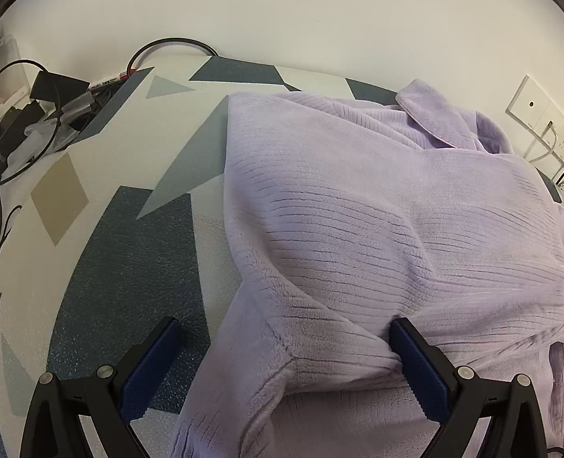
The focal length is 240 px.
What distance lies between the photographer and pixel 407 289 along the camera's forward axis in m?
0.10

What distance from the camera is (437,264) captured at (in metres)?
0.11

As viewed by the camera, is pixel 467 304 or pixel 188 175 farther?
pixel 188 175

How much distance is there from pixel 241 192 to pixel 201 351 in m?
0.08

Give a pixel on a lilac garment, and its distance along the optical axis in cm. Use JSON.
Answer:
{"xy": [382, 218], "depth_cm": 11.3}

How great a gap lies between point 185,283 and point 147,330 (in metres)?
0.03

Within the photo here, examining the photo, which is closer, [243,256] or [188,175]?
[243,256]

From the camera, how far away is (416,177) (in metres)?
0.14

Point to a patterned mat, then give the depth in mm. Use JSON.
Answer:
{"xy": [124, 257], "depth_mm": 113}

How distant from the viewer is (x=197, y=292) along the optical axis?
11.1 cm

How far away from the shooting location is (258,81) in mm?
230

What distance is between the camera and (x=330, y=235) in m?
0.10

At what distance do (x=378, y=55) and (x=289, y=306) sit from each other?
31.7 cm

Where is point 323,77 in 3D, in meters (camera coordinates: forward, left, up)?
(0.257, -0.050, 0.188)

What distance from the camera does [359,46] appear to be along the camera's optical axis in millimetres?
232

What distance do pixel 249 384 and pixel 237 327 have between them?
2.4 cm

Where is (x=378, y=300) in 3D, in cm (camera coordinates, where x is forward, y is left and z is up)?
(10.1, -4.4, -3.2)

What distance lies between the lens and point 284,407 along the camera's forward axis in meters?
0.08

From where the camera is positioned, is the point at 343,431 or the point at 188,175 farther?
the point at 188,175
